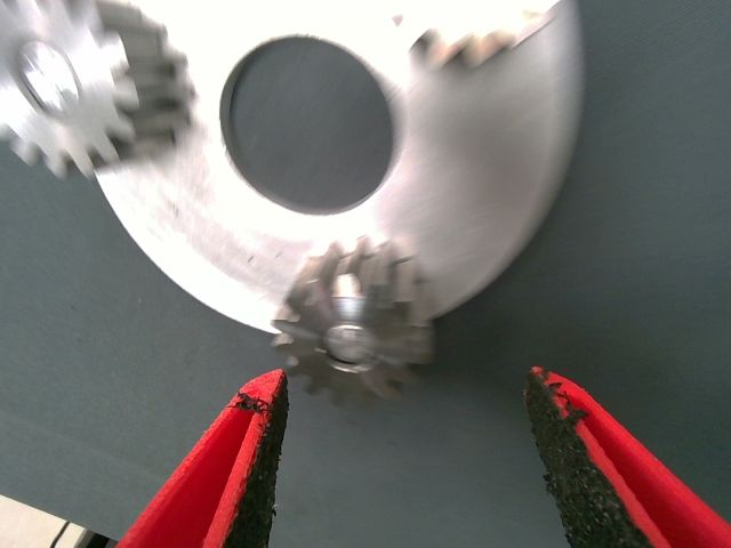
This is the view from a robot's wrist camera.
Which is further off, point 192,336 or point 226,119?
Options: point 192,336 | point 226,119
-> point 192,336
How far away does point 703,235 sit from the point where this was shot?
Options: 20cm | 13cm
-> 13cm
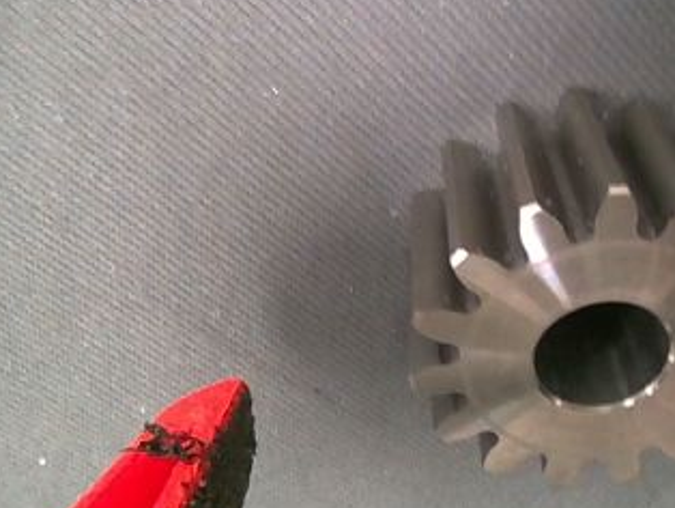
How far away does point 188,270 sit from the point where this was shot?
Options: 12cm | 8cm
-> 12cm
